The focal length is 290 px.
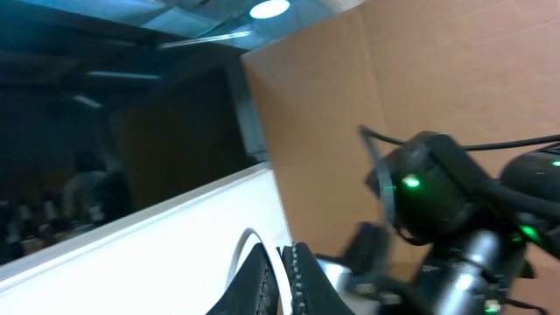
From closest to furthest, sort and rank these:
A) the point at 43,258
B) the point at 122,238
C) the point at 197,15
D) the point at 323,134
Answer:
the point at 43,258, the point at 122,238, the point at 323,134, the point at 197,15

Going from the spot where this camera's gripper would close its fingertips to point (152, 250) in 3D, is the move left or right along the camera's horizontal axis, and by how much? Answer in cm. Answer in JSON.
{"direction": "left", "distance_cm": 26.9}

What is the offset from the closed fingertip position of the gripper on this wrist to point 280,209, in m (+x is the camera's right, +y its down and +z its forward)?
(-0.004, 0.153, 0.939)

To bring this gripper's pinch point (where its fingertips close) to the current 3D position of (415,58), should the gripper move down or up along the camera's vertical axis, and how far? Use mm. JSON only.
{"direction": "up", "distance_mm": 299}

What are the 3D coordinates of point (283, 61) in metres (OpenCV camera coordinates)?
(0.004, -0.309, 0.913)

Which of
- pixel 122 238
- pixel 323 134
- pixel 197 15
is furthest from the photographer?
pixel 197 15

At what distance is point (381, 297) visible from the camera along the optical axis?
0.154m

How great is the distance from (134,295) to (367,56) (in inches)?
31.70

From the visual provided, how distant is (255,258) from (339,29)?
85.6 centimetres

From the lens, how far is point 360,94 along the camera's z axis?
833 mm

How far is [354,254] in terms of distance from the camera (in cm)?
16.1

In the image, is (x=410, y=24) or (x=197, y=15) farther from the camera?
(x=197, y=15)

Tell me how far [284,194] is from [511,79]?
0.723 meters

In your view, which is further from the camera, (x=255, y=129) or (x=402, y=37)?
(x=255, y=129)

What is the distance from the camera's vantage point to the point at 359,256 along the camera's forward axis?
0.525 ft

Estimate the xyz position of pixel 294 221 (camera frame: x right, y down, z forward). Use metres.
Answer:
(0.045, 0.232, 1.037)

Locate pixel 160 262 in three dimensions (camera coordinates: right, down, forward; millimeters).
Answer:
(-258, 221, 601)

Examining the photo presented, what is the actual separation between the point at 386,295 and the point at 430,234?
0.073m

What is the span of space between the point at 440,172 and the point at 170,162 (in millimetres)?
924

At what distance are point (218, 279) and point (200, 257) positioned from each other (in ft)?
0.284

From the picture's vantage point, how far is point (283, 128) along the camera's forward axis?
3.180 ft

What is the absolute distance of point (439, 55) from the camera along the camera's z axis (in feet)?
2.381

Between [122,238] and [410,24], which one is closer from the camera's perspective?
[122,238]

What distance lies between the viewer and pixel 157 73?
1.042m

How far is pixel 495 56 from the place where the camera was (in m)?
0.675

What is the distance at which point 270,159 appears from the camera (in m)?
1.022

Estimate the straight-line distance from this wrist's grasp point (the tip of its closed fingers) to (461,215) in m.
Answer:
0.165
